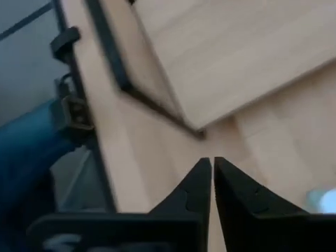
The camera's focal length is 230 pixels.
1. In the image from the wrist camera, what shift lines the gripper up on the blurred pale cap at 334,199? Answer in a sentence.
For a straight-on approach to the blurred pale cap at 334,199, shift the end effector 10.6 cm right and 6.2 cm down.
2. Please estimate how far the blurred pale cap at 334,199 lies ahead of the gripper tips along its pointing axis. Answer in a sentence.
In the gripper's forward direction, the gap from the tips to the blurred pale cap at 334,199 measures 5.3 cm.
